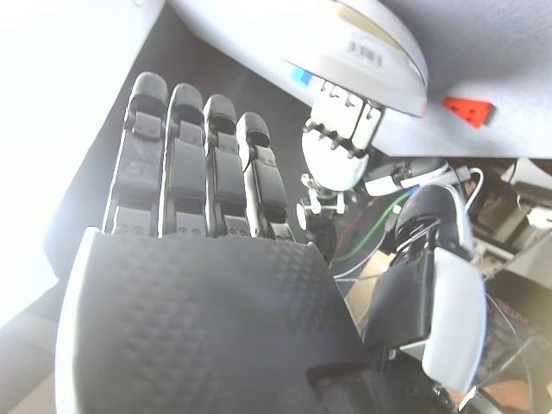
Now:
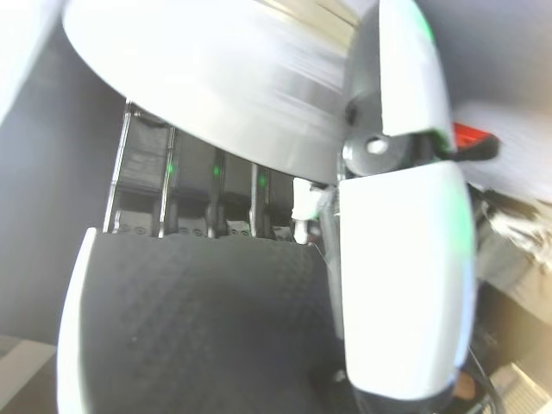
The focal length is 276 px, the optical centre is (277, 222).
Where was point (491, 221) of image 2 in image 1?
[527, 215]
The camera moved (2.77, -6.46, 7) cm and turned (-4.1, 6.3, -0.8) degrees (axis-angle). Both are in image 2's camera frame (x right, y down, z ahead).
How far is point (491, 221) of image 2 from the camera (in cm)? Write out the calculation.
In image 1: (527, 215)
Lens distortion: too large to triangulate
Depth by eye ≈ 77.1 cm
